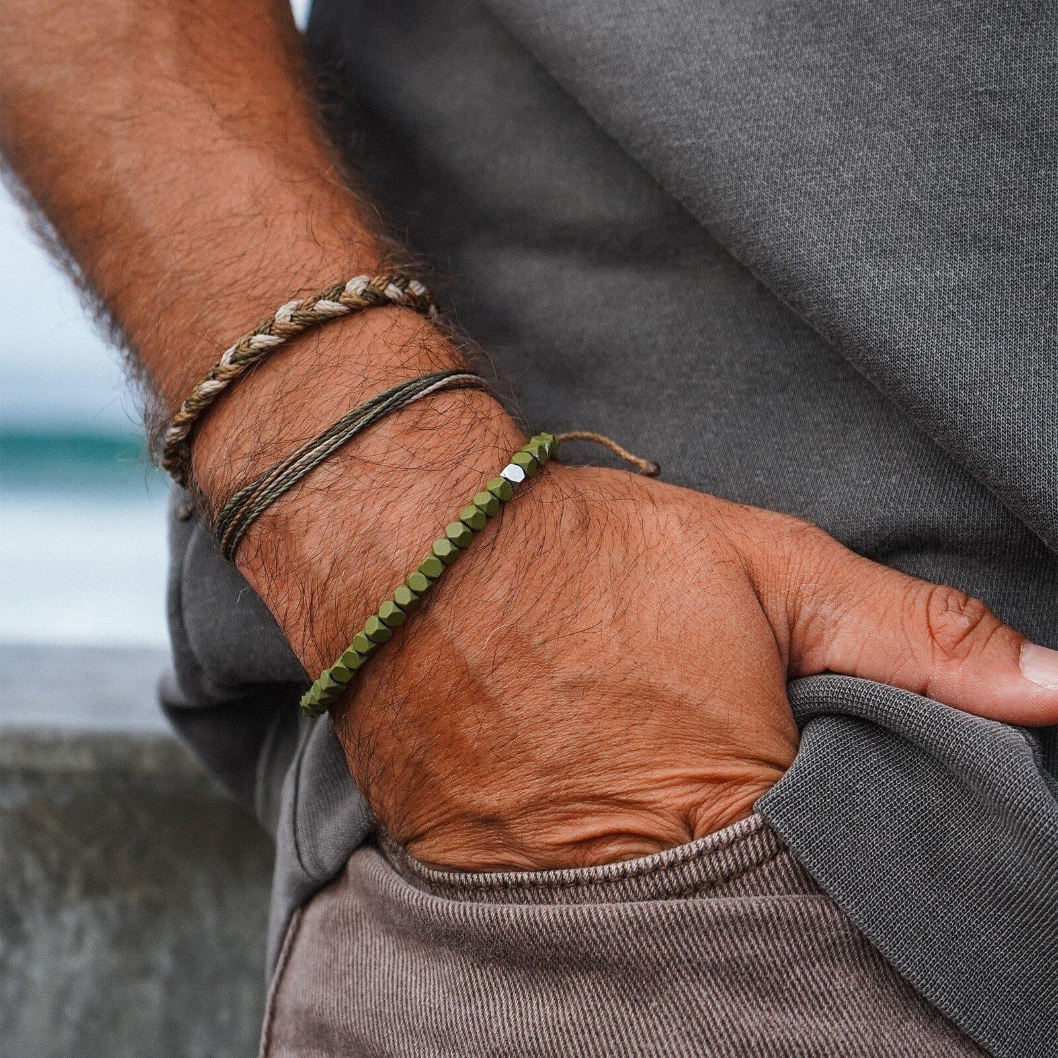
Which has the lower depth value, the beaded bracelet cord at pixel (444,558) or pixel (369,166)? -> The beaded bracelet cord at pixel (444,558)
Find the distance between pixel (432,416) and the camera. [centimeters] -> 27.3 centimeters
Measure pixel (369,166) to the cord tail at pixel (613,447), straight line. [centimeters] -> 10.8 centimeters
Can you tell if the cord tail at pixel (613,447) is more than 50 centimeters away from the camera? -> Nope
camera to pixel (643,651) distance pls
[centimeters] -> 26.1 centimeters
